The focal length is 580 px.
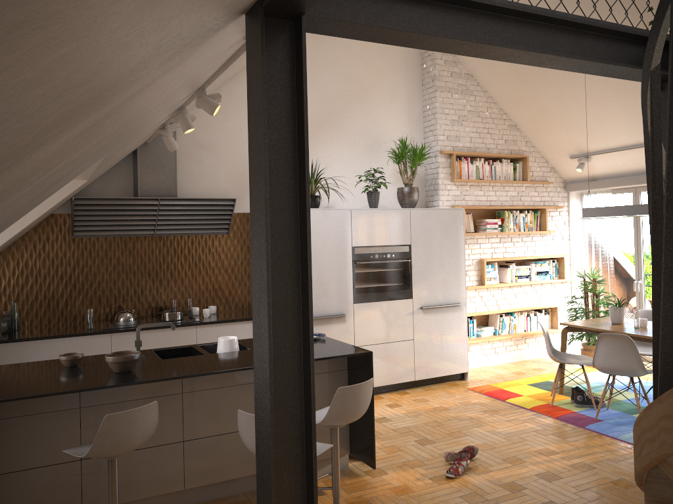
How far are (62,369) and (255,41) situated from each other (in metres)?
2.88

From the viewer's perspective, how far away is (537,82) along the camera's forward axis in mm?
6950

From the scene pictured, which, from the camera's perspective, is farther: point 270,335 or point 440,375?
point 440,375

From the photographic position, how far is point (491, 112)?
25.1 feet

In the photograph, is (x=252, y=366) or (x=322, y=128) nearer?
(x=252, y=366)

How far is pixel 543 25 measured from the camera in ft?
7.17

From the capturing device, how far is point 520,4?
212cm

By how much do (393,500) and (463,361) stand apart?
3170mm

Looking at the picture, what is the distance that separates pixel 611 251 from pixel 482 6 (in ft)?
21.4

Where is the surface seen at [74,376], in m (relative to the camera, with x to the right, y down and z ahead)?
(-1.56, 0.89, 3.46)

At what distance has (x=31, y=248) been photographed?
5440mm

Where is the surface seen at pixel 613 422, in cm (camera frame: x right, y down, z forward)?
(242, 171, 509)

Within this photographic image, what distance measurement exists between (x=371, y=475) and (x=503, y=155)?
4817 mm

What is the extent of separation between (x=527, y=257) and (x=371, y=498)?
480 centimetres

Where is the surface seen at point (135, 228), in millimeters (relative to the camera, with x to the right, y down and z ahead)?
(-1983, 7, 5750)

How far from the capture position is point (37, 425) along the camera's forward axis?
3.36 meters

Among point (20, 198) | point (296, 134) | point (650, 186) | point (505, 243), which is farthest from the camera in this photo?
point (505, 243)

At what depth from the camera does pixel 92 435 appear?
349 centimetres

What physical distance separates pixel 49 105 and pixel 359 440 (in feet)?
12.0

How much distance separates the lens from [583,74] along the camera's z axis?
645 cm

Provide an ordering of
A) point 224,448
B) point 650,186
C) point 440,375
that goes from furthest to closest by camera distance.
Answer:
point 440,375
point 224,448
point 650,186

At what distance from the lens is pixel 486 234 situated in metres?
7.46

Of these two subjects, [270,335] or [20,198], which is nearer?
[270,335]
